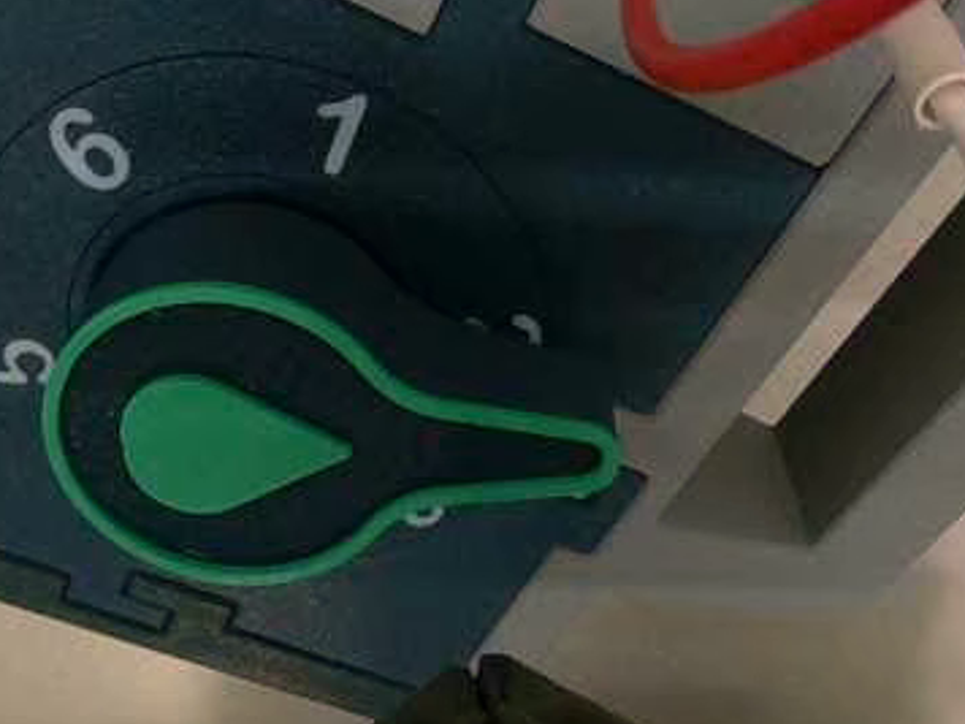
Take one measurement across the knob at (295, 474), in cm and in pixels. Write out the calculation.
Real size ≈ 4.0 cm
Opposite edges: (232, 584), (401, 294)
Apparent size = √((401 - 232)² + (584 - 294)²) = 336 px
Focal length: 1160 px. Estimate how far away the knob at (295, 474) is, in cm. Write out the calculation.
Depth = focal length · real size / apparent size = 1160 · 4.0 / 336 = 13.8 cm
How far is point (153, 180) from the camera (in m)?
0.13
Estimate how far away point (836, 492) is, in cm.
15.9
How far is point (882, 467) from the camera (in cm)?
15.1
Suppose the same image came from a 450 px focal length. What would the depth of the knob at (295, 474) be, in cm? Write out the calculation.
Depth = focal length · real size / apparent size = 450 · 4.0 / 336 = 5.4 cm
